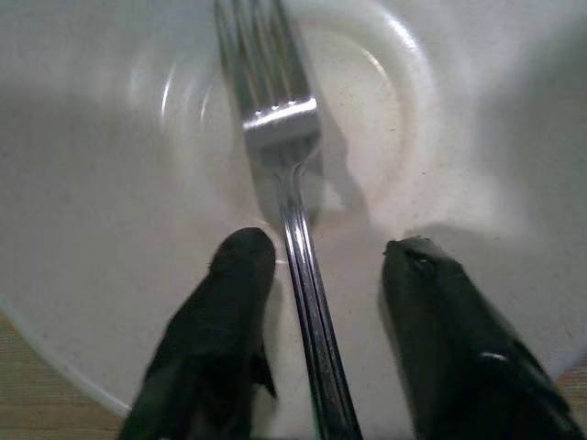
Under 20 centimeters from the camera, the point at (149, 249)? Yes
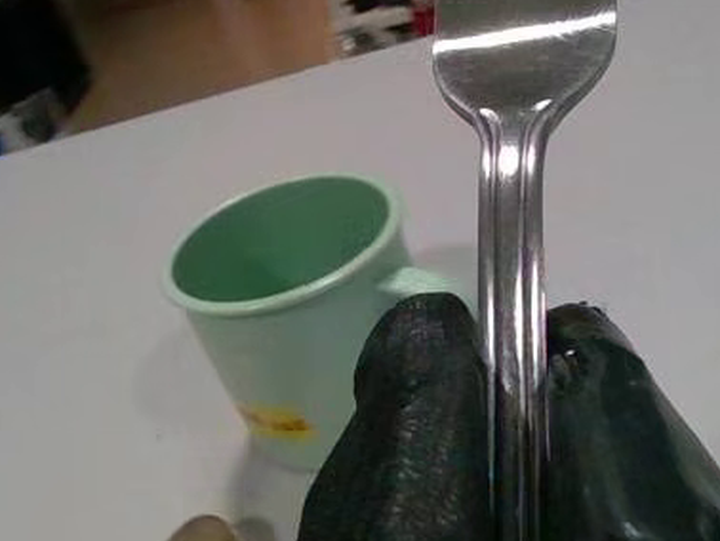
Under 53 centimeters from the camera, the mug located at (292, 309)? Yes
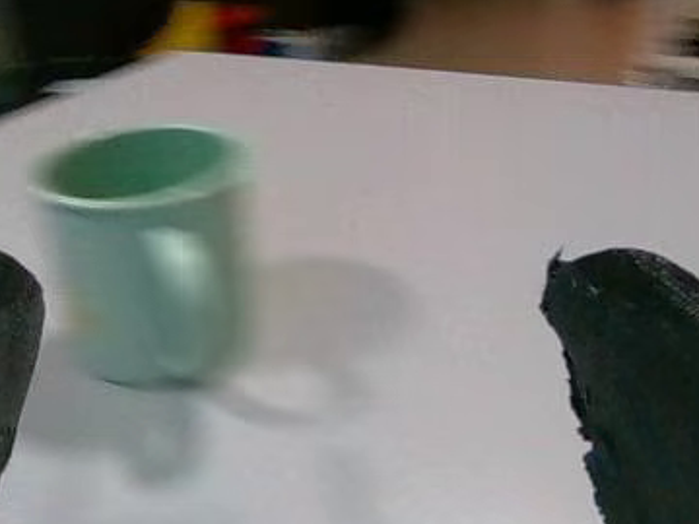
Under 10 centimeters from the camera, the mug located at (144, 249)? No
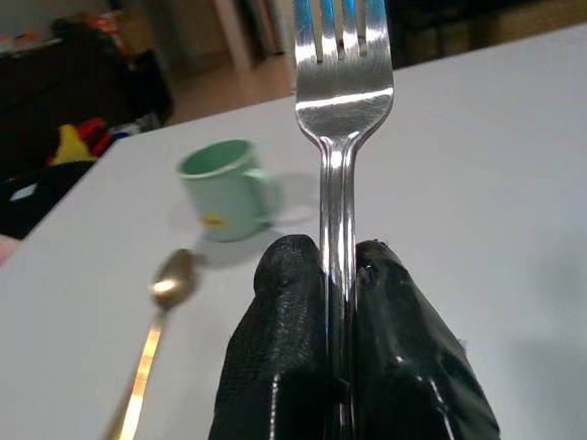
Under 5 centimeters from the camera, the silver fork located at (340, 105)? No
